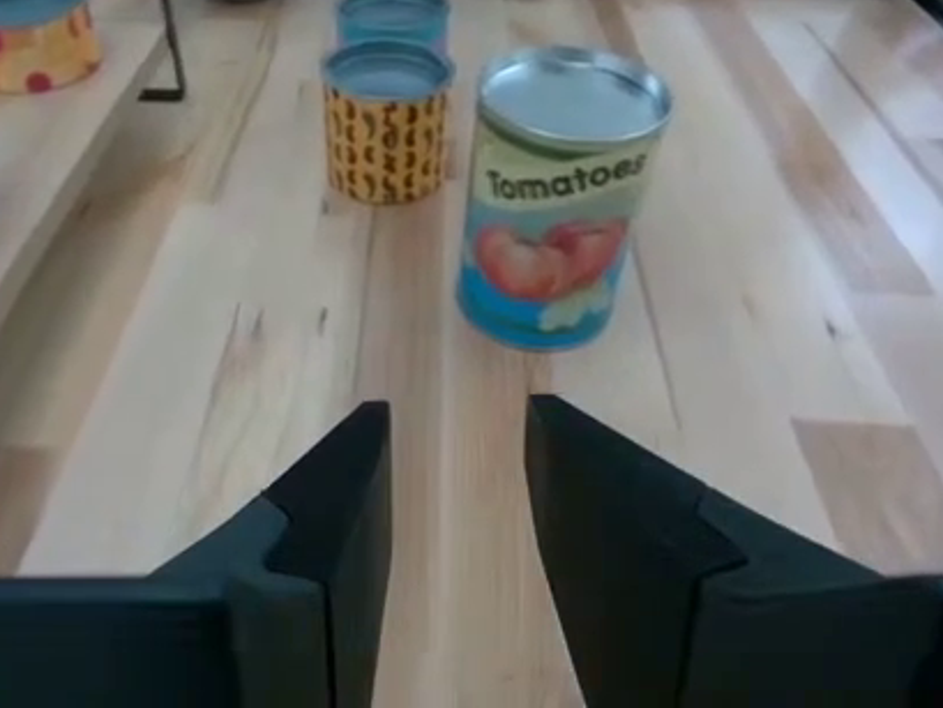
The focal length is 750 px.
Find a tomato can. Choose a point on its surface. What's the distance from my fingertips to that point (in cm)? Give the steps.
Where the fingertips would meet: pixel (456, 432), depth ~ 11.0 cm
Tomato can: pixel (559, 201), depth ~ 25.4 cm
Ahead = object depth - fingertip depth = 25.4 - 11.0 = 14.4 cm
Right of the fingertips ~ 4.8 cm
Down from the fingertips ~ -5.3 cm
Straight-line distance = sqrt(ahead**2 + right**2 + down**2) = sqrt(14.4**2 + 4.8**2 + (-5.3)**2) = 16.1 cm
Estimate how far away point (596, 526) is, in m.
0.078
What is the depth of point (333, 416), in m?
0.276
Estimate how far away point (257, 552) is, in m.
0.062
